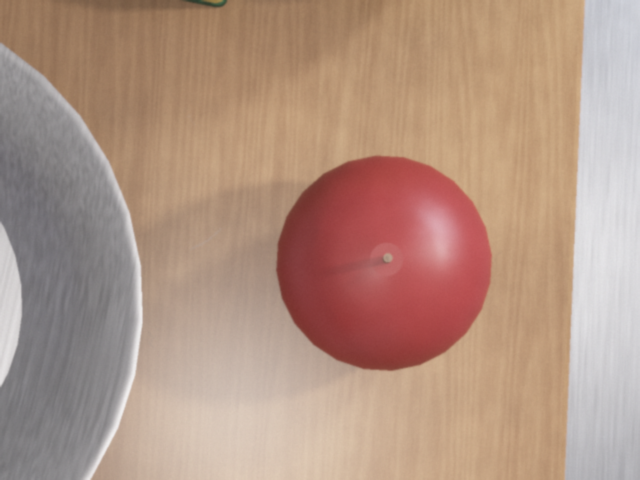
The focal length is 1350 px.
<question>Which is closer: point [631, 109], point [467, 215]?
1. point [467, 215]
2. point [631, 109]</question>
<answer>1</answer>
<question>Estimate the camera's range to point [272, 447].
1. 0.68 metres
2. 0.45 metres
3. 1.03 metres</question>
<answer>2</answer>
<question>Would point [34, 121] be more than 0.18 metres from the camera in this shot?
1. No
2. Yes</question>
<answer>2</answer>
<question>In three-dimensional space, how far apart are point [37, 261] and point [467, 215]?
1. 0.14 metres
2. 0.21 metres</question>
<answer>1</answer>
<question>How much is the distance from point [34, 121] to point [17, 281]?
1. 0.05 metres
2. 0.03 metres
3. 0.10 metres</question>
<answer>1</answer>
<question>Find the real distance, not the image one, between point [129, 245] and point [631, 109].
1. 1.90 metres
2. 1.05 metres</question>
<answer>2</answer>
